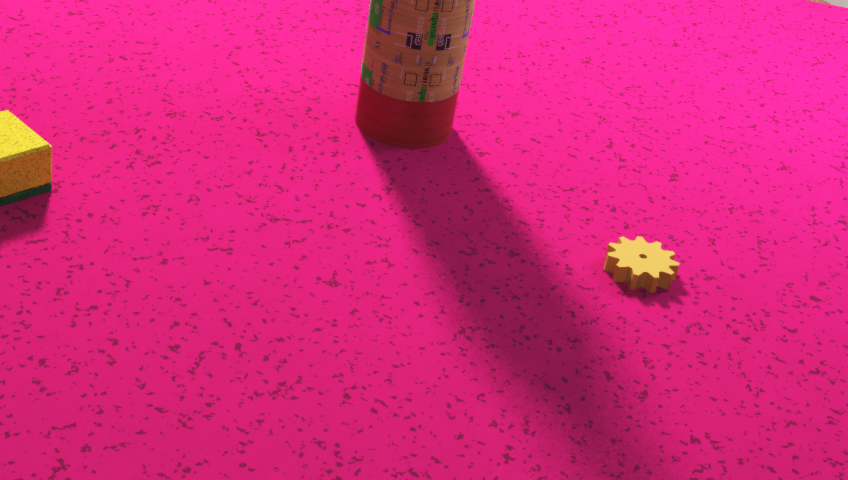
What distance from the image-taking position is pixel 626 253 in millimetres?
969

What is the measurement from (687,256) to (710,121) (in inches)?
8.64

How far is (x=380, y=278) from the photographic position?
0.924 metres

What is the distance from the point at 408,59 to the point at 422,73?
0.050 ft

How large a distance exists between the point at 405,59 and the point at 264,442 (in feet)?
1.176

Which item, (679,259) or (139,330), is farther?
(679,259)

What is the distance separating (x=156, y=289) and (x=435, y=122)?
282 millimetres

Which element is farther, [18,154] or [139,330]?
[18,154]

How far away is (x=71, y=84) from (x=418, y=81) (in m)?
0.267

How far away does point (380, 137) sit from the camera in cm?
107.1

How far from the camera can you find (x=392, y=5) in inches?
39.99

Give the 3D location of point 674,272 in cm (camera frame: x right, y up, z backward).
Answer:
(17.1, -2.2, -96.8)

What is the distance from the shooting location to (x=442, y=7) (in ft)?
3.317

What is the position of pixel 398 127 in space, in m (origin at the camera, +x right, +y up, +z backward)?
(-0.019, 0.084, -1.062)

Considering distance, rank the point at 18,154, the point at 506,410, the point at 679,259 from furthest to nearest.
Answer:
the point at 679,259
the point at 18,154
the point at 506,410

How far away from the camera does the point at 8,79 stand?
3.519ft

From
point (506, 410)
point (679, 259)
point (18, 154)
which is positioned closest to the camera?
point (506, 410)

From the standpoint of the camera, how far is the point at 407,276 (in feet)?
3.053

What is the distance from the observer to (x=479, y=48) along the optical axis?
1.237 meters

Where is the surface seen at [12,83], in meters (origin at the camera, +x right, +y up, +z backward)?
(-0.309, 0.118, -1.068)

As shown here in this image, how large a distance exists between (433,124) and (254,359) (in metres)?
0.299

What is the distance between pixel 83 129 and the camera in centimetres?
102.7

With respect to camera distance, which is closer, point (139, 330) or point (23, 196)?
point (139, 330)
